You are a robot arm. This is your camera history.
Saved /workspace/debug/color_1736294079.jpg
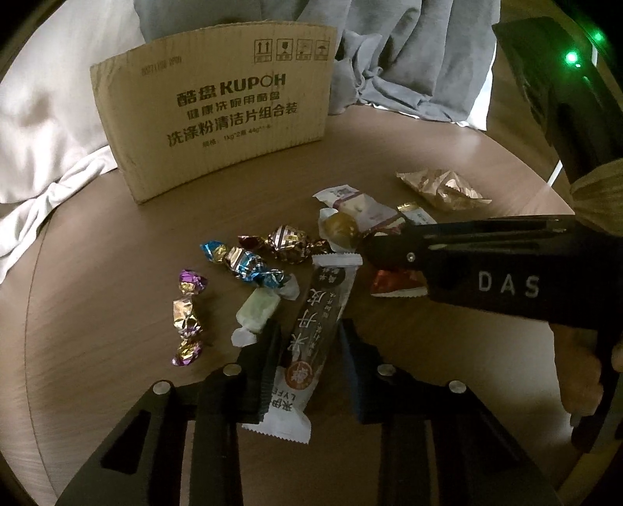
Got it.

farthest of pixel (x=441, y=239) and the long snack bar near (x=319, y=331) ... The long snack bar near (x=319, y=331)
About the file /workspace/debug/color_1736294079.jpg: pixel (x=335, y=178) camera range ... 21.9 cm
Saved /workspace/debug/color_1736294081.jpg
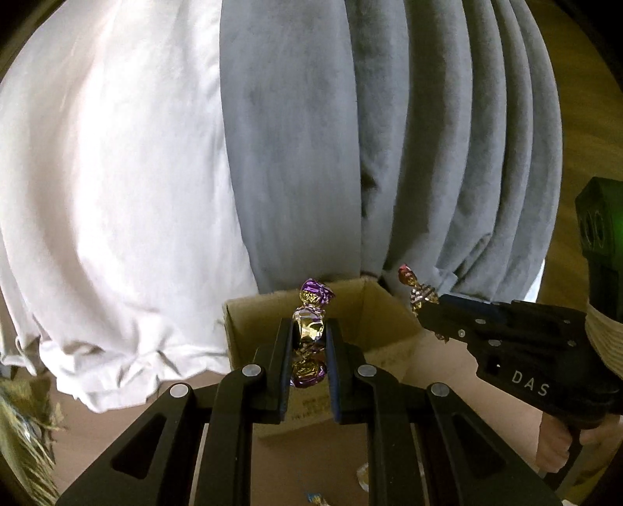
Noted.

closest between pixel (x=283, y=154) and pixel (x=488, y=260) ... Pixel (x=283, y=154)
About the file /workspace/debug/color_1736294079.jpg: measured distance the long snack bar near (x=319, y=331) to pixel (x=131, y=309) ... 12.5 cm
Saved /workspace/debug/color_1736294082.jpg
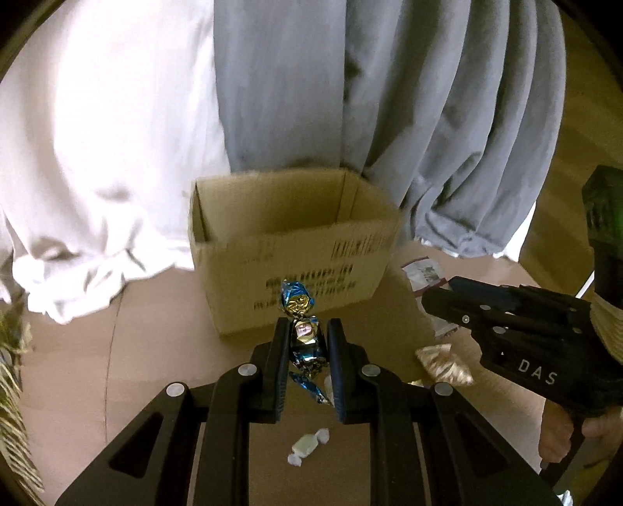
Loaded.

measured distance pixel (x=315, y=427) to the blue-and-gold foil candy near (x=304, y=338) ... 17.3 cm
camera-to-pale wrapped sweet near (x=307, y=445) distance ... 18.8 cm
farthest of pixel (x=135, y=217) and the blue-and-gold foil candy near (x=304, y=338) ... Pixel (x=135, y=217)
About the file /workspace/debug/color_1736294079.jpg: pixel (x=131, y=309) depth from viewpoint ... 12.7 cm
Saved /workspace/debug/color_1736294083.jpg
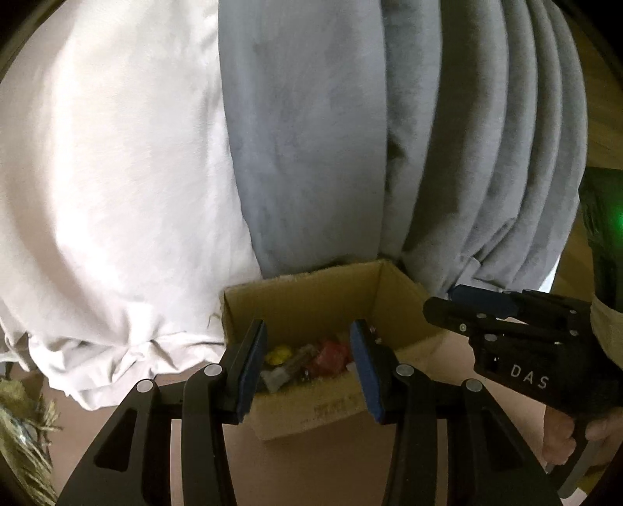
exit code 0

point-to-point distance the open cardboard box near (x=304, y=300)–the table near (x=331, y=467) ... 22.9 cm
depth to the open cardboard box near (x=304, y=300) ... 31.8 cm
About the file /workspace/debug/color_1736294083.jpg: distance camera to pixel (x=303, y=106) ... 19.1 cm
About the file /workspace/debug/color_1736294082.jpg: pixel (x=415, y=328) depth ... 32.1 cm
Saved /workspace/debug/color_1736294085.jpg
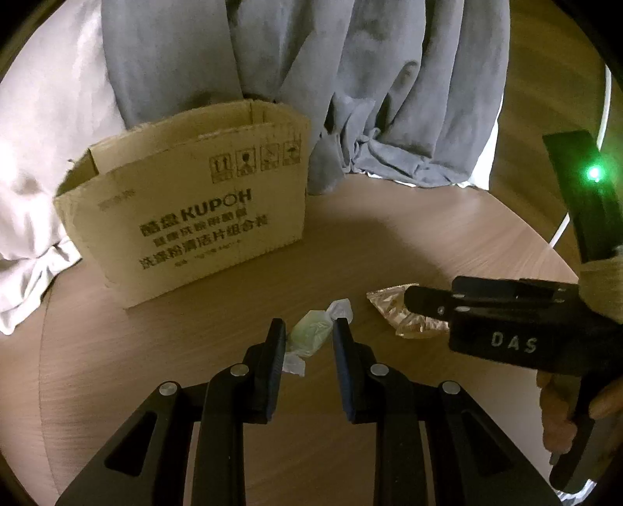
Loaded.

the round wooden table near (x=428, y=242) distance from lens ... 30.8 cm
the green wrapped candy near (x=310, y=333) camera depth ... 12.2 cm
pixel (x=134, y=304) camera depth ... 20.5 cm
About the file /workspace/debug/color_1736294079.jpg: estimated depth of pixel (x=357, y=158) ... 24.7 cm
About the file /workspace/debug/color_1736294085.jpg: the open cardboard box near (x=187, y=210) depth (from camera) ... 17.7 cm
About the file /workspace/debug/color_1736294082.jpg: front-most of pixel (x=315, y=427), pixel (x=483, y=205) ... Pixel (x=315, y=427)
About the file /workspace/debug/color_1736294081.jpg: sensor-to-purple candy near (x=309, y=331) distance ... 11.1 cm
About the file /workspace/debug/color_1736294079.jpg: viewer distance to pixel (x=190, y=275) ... 12.9 cm
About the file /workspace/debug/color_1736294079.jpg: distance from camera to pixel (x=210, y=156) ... 20.1 cm
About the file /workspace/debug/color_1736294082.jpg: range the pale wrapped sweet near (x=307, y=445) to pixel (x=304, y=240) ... 20.5 cm
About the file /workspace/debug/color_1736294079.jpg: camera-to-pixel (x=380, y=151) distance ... 26.4 cm
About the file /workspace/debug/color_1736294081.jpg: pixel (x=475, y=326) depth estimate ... 10.7 cm
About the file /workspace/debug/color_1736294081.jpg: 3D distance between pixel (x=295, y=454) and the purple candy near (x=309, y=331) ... 26.5 cm
